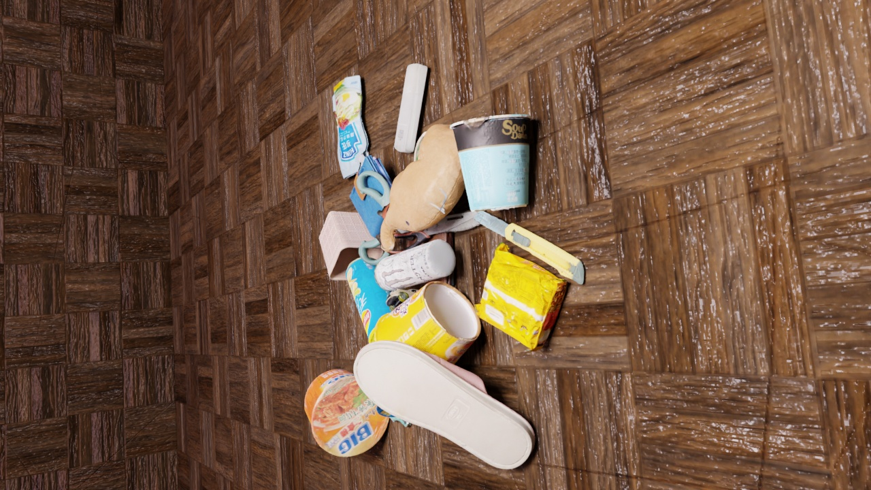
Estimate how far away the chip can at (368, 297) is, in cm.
109.3
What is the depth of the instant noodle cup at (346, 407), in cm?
118.0
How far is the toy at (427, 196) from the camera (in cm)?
94.3
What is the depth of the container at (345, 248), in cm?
121.0
